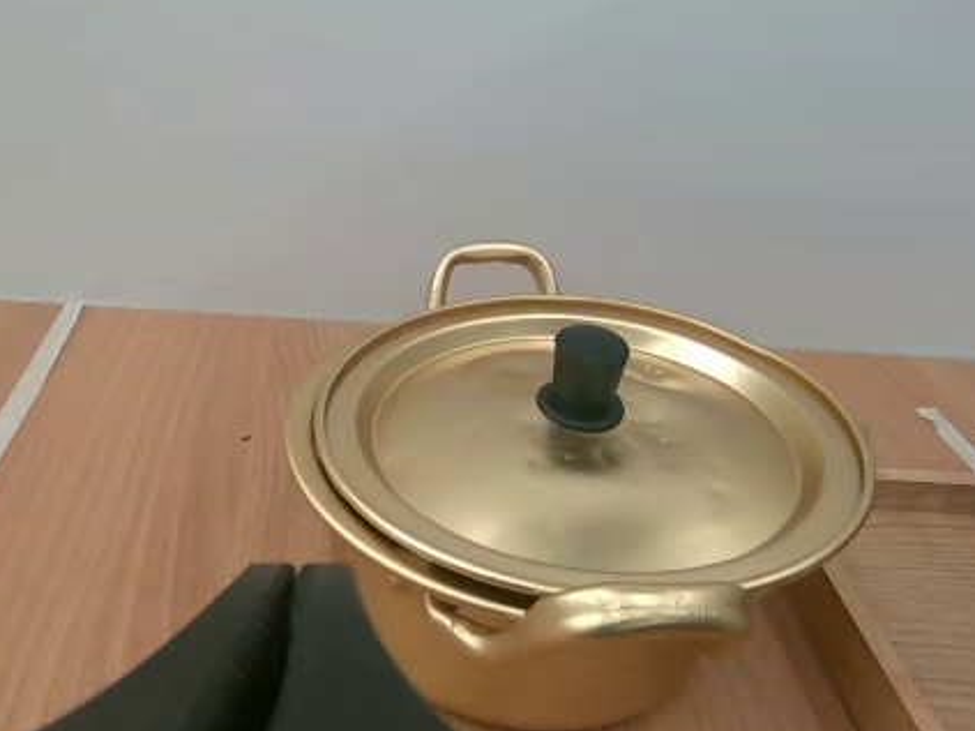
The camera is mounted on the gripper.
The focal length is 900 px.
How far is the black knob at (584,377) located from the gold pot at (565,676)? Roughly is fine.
85 mm

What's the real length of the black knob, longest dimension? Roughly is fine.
34 mm

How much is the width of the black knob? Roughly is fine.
20 mm

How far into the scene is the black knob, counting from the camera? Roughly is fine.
267 mm

